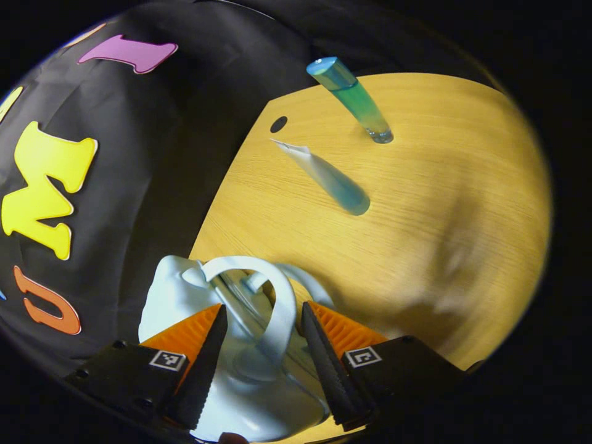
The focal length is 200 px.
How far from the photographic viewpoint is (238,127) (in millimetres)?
382

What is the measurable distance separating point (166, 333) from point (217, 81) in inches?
19.43

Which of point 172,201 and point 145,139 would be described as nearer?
point 145,139

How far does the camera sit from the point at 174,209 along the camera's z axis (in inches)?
13.55

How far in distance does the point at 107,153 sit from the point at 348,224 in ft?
1.390

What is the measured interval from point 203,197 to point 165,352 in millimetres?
379

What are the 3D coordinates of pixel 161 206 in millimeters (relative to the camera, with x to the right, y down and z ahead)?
(-265, -36, 322)

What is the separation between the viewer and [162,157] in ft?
0.957

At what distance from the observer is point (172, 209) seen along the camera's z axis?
0.341 meters

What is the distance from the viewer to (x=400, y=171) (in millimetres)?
199

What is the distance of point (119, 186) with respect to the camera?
24.7 cm

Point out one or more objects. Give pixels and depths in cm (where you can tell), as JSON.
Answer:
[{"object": "little white suitcase", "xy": [180, 296]}, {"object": "wooden table", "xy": [457, 185]}, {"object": "looped handles", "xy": [281, 297], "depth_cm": 13.1}, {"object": "squeeze tube", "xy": [331, 179]}, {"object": "tall blue-green bottle", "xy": [356, 102]}]

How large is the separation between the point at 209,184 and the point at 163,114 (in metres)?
0.204

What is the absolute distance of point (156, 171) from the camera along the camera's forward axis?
0.292m

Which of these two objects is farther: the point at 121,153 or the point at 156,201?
the point at 156,201

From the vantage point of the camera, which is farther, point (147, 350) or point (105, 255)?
point (105, 255)

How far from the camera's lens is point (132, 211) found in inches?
10.98

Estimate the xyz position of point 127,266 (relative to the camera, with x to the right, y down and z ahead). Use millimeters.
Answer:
(-357, 111, 293)
